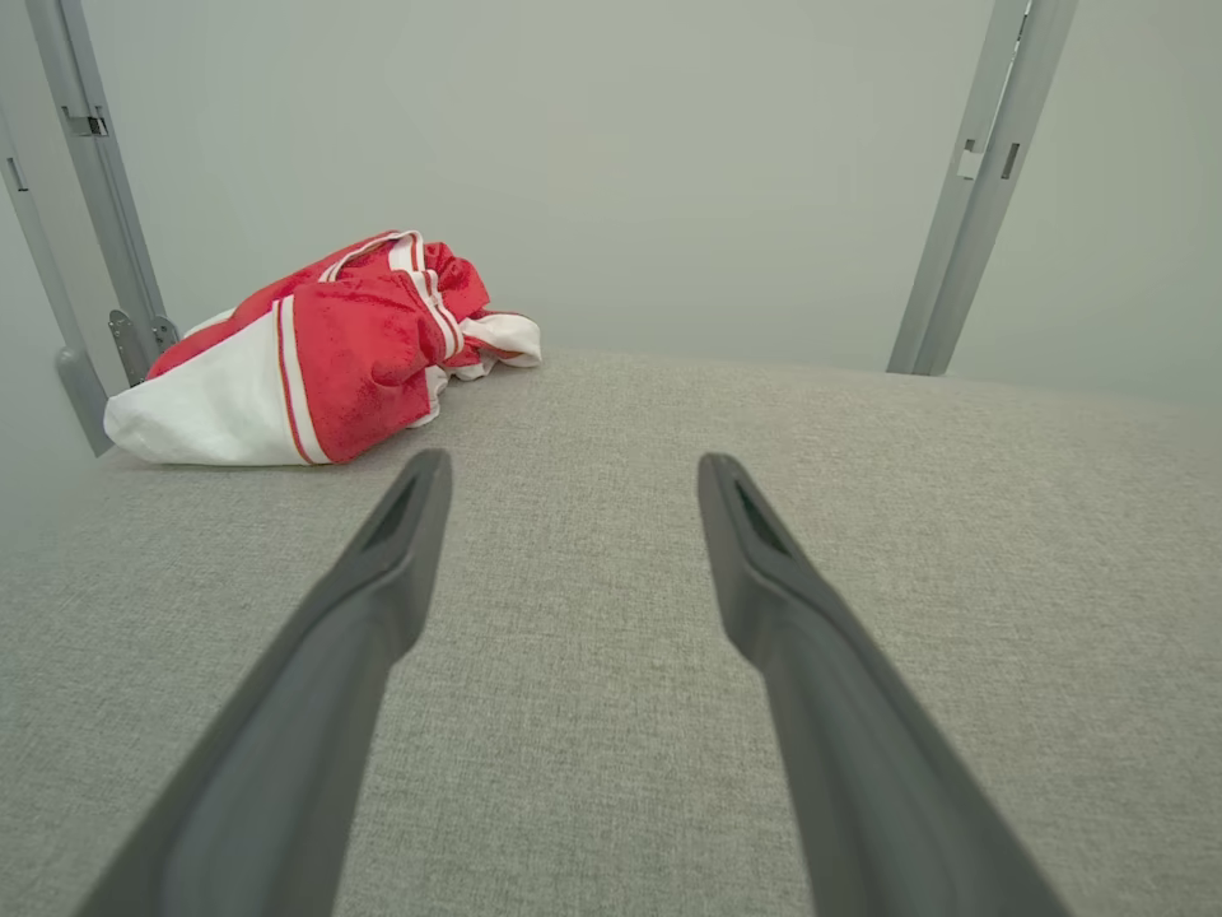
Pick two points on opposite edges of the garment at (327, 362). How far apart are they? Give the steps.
Actual size ≈ 23.1 cm
Endpoints: (139, 455), (483, 286)
Size in pixels = √((483 - 139)² + (455 - 286)²) = 383 px
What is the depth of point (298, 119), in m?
0.701
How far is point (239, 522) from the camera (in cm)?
29.6
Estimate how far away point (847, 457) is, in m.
0.336
